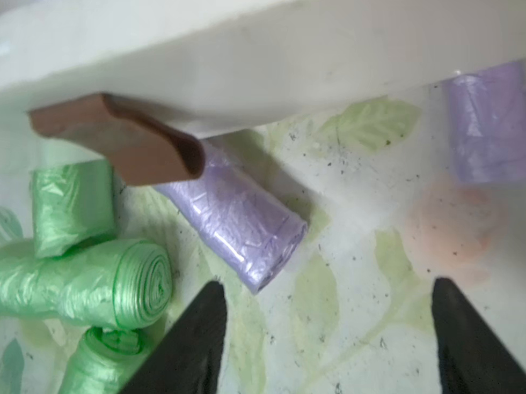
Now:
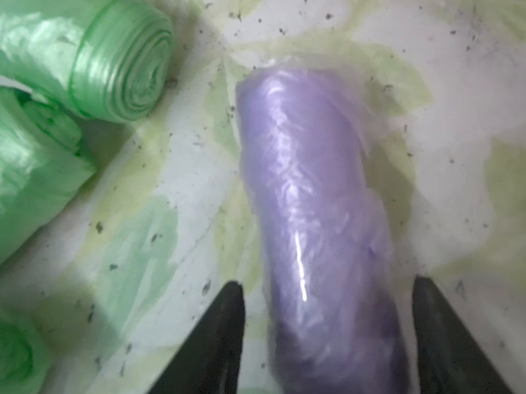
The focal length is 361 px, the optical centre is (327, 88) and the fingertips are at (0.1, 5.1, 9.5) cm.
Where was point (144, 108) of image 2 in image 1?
[162, 306]
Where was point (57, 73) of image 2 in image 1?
[108, 319]
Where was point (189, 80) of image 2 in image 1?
[185, 268]
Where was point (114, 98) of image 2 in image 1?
[141, 315]
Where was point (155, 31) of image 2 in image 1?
[151, 262]
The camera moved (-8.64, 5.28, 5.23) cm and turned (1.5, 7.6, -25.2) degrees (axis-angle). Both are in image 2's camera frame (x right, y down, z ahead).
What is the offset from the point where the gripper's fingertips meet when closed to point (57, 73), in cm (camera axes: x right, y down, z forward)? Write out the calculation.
In image 1: (108, 319)
Lens distortion: small, but non-square pixels can throw off triangulation
Depth ≈ 10.3 cm
Right of the camera = (x - centre x) · depth / focal length = (57 - 327) · 10.3 / 361 = -7.7 cm
Down from the camera = (y - centre y) · depth / focal length = (73 - 88) · 10.3 / 361 = -0.4 cm
Offset = (right, down, depth) - fingertips = (-7.7, -0.4, 10.3) - (0.1, 5.1, 9.5) = (-7.8, -5.5, 0.8) cm
Between the fingers? no
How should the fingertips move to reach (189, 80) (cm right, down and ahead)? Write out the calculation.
In image 1: (185, 268)
Lens distortion: small
Without the rotation = (185, 268) rotated by (-1.5, -7.6, 25.2) degrees = (52, 198)
Shift in x = 52 - 189 = -137 px
Pixels from centre = 52 - 327 = -275 px
Depth = (focal length · move right - pixels from centre · move ahead) / shift = (361 · (-8.64) - (-275) · 5.23) / (-137) = (-3119.04 - (-1438.25)) / (-137) = -1680.79 / (-137) = 12.3 cm
Right of the camera = (x - centre x) · depth / focal length = (189 - 327) · 12.3 / 361 = -4.7 cm
Down from the camera = (y - centre y) · depth / focal length = (80 - 88) · 12.3 / 361 = -0.3 cm
Offset = (right, down, depth) - fingertips = (-4.7, -0.3, 12.3) - (0.1, 5.1, 9.5) = (-4.8, -5.4, 2.8) cm
Between the fingers? no
